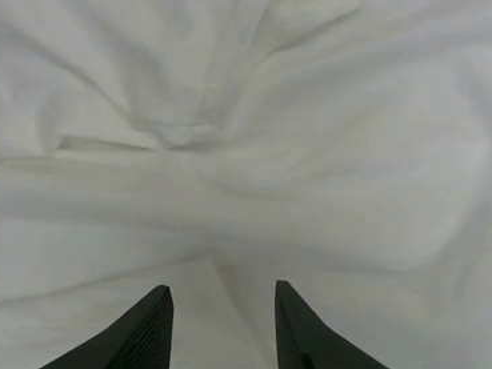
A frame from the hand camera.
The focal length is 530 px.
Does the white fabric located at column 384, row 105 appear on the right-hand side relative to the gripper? Yes
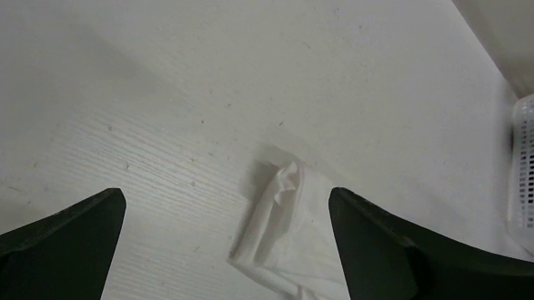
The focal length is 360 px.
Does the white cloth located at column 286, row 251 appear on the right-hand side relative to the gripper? Yes
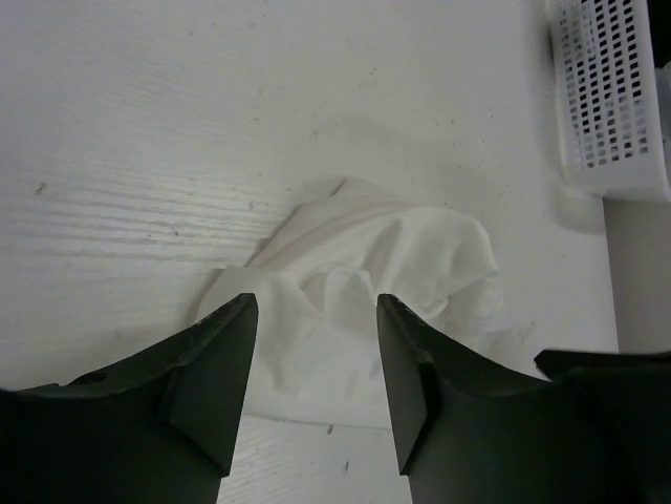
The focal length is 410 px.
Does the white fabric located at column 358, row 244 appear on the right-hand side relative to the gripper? Yes
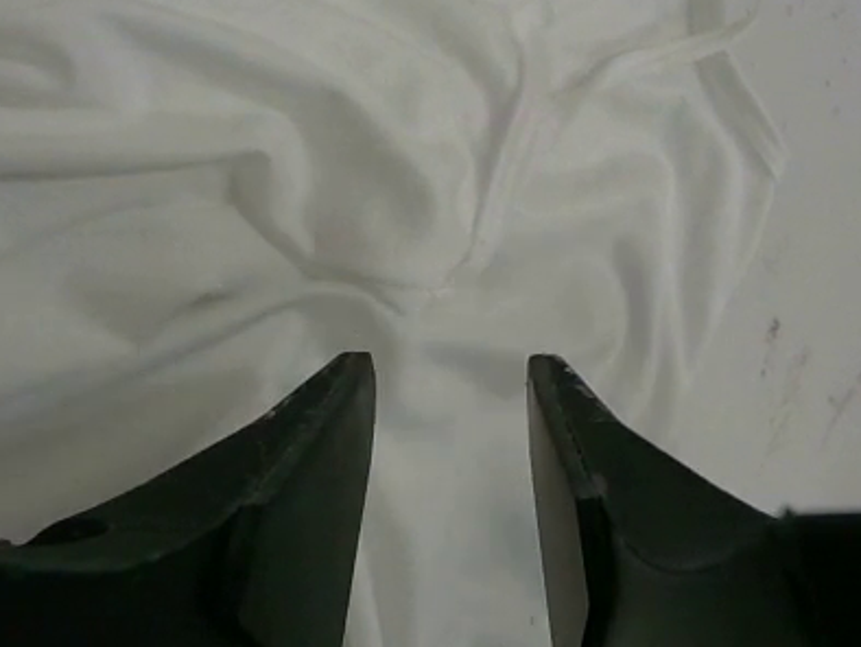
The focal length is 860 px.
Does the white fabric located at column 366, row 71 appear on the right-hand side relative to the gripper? No
